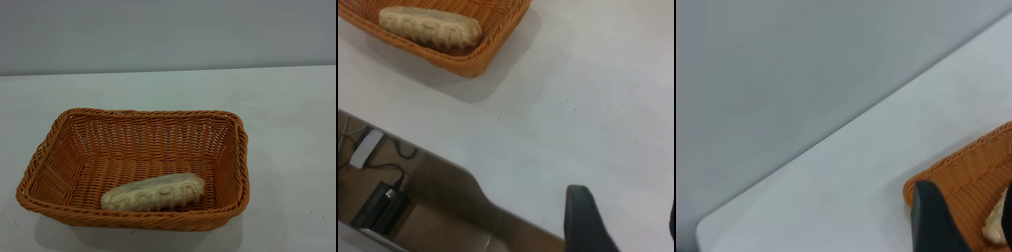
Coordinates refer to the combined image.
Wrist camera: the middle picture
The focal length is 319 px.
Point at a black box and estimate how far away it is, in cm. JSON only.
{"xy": [380, 207], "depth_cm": 107.8}
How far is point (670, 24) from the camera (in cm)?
50.1
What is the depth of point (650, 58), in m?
0.478
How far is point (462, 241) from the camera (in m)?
1.071
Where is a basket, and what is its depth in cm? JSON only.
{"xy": [495, 39], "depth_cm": 38.5}
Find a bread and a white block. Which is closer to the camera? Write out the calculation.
Bread: pixel (429, 26), depth ≈ 42.1 cm
White block: pixel (366, 149), depth ≈ 121.0 cm
Depths: 42.1 < 121.0
Closer: bread
